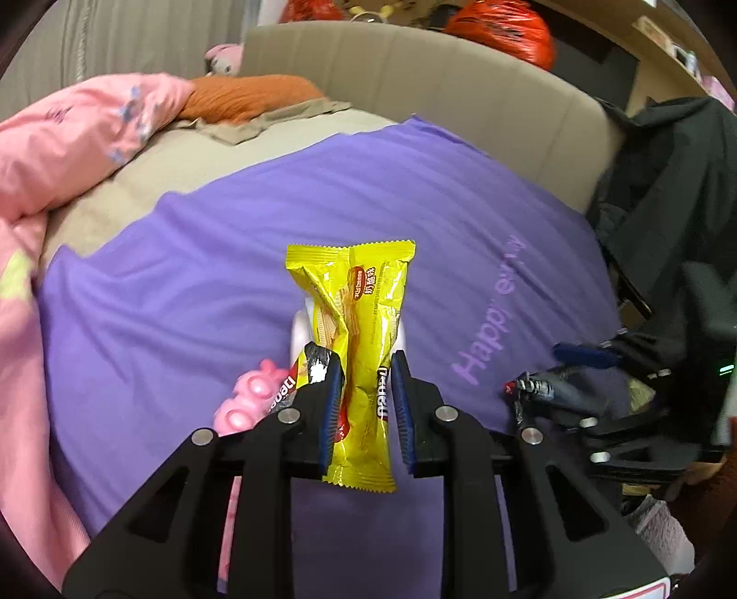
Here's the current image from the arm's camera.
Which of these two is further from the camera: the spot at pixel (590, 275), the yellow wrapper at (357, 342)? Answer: spot at pixel (590, 275)
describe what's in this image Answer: A black gripper holds a shiny yellow snack packet over a bed with a purple sheet, with pink bedding at left and a second black gripper at right.
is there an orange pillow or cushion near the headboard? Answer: Yes, there's one.
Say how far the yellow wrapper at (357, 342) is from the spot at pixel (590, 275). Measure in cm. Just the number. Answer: 43
